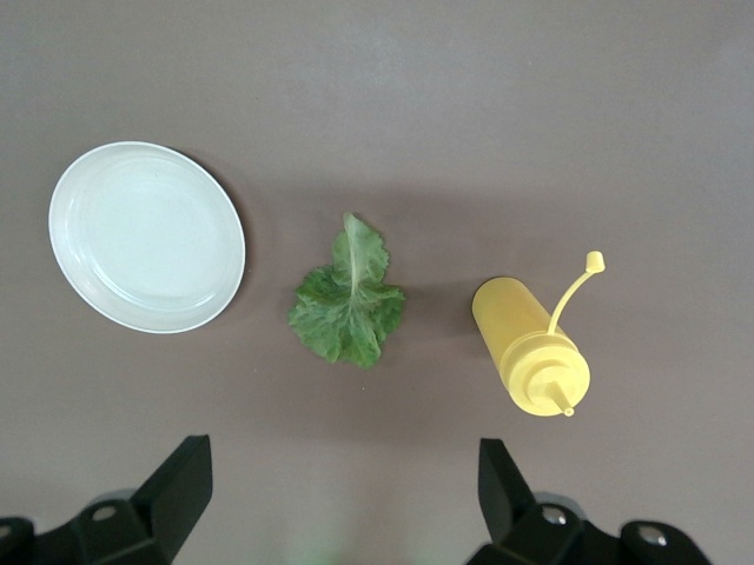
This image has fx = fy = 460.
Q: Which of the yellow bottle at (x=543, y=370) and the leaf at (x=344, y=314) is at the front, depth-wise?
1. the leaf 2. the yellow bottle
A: 2
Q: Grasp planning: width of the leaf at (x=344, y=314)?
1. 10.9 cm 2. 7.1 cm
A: 1
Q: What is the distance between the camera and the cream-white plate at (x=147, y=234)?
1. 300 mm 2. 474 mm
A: 2
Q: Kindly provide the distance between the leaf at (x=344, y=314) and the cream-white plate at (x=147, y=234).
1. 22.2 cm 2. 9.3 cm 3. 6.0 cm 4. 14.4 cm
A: 1
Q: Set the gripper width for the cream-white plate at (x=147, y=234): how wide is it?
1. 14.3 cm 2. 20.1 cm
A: 2
